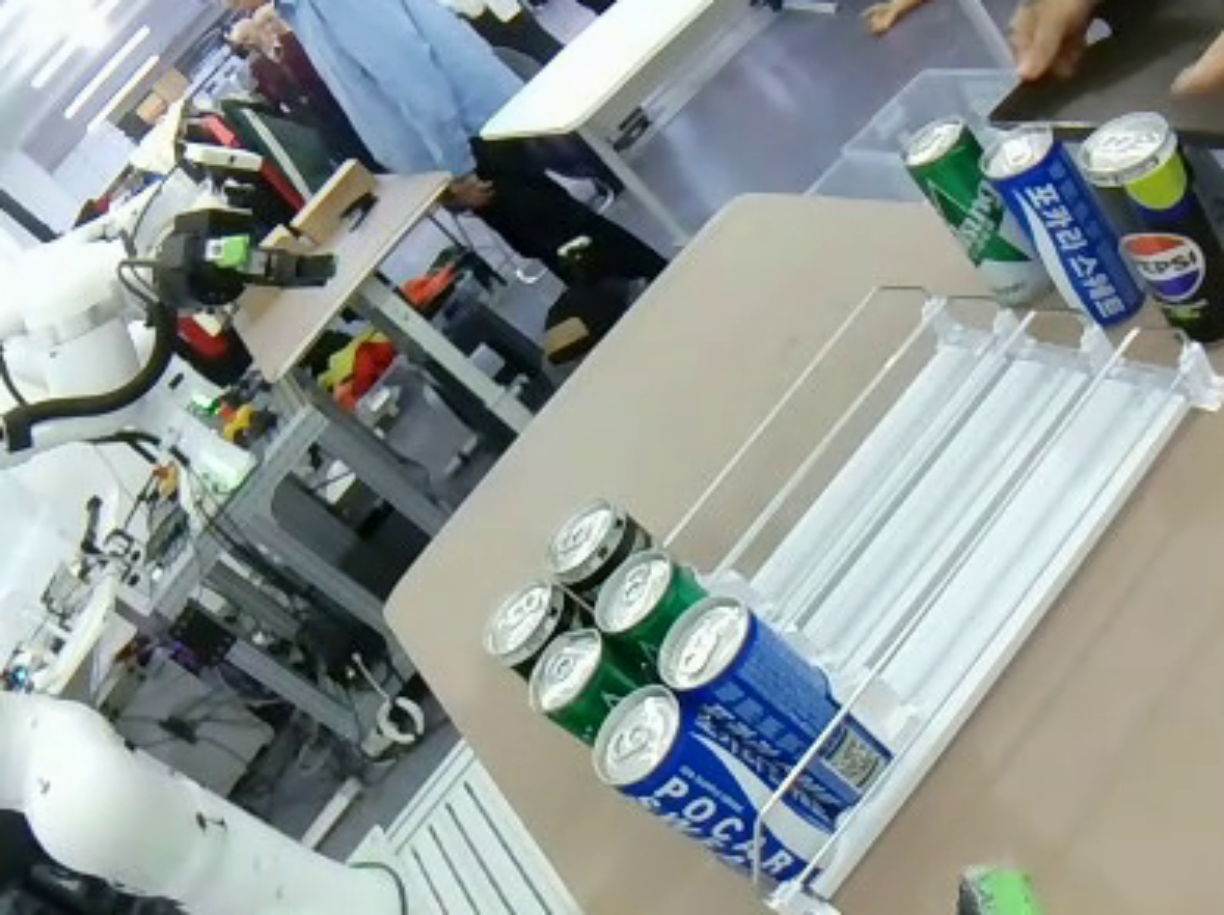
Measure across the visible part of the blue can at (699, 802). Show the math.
Physical size ≈ 4.2 cm
Edges: (676, 827), (736, 764)
Apparent size = √((736 − 676)² + (827 − 764)²) = 87 px
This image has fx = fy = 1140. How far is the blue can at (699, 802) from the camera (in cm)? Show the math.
Distance from the camera = focal length × physical size / apparent size = 1140 × 4.2 / 87 = 55.0 cm
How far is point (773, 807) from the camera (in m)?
0.54
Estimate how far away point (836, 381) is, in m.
0.85
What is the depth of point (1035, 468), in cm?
64.7
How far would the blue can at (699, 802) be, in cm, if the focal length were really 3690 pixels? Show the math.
Distance from the camera = focal length × physical size / apparent size = 3690 × 4.2 / 87 = 178.1 cm
